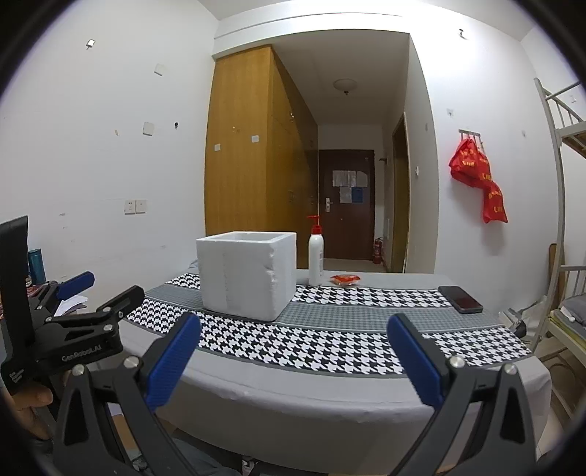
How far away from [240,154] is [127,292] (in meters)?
1.75

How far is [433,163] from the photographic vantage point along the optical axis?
51.56 inches

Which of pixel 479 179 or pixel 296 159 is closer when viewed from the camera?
pixel 479 179

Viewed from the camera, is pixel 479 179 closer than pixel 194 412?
No

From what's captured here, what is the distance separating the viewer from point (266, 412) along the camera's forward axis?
224mm

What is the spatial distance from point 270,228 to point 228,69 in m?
1.61

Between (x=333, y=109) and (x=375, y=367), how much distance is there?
12.180ft

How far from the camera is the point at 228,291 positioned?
1.451 ft

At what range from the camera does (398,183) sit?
8.705ft

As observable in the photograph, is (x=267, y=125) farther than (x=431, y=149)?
Yes

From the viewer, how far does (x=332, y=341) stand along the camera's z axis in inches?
14.14

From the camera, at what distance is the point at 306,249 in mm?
3213

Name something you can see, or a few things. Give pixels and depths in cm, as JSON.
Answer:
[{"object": "foam box", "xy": [246, 275], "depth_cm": 42.3}, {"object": "bed", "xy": [330, 381], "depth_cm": 25.9}, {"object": "red packet", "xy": [345, 279], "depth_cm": 62.4}]

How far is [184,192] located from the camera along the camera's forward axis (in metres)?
1.56

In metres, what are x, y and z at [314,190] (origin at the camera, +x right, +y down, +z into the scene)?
(0.349, -0.982, 3.682)

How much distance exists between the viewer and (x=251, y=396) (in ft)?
0.77

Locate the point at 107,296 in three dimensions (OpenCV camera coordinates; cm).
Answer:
(-105.4, 26.5, 92.5)

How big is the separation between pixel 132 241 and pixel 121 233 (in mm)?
105
